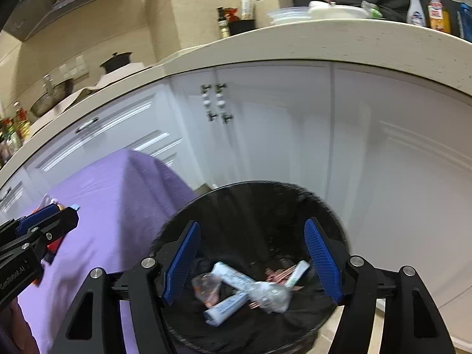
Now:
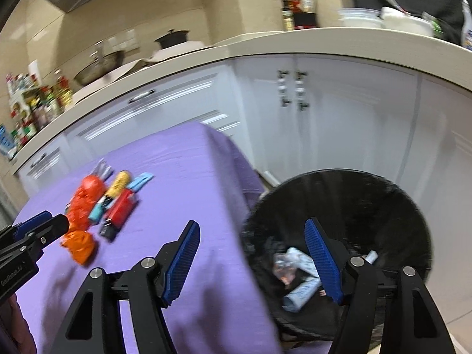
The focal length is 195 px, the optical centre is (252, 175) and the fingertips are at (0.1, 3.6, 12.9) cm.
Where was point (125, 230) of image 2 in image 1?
[59, 254]
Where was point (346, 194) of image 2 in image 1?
[261, 206]
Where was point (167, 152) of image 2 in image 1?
[93, 183]
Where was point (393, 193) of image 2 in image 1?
[307, 201]
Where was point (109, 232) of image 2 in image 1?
[48, 257]
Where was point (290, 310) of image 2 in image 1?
[212, 325]
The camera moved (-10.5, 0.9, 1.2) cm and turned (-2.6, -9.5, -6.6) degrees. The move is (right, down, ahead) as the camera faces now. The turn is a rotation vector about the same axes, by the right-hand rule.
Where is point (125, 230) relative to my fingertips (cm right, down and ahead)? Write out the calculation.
Same point in image 1: (59, 254)
Lens distortion: too large to triangulate
Depth ≈ 18.2 cm
Right of the camera ≈ -14.5 cm
Down from the camera ≈ 6.3 cm
Offset = (right, down, depth) - fingertips = (-14.5, 6.3, 18.2) - (0.1, 3.6, 12.9) = (-14.6, 2.7, 5.3) cm
Would closing now pinch that exact spot? no
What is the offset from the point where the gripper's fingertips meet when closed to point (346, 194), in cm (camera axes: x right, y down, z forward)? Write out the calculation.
Same point in image 1: (261, 206)
Lens distortion: too large to triangulate
Depth ≈ 31.9 cm
Right of the camera ≈ 17.0 cm
Down from the camera ≈ 3.4 cm
Offset = (right, down, depth) - fingertips = (17.0, 3.4, 31.9) - (0.1, 3.6, 12.9) = (16.9, -0.2, 19.0) cm
Would closing now pinch that exact spot? no
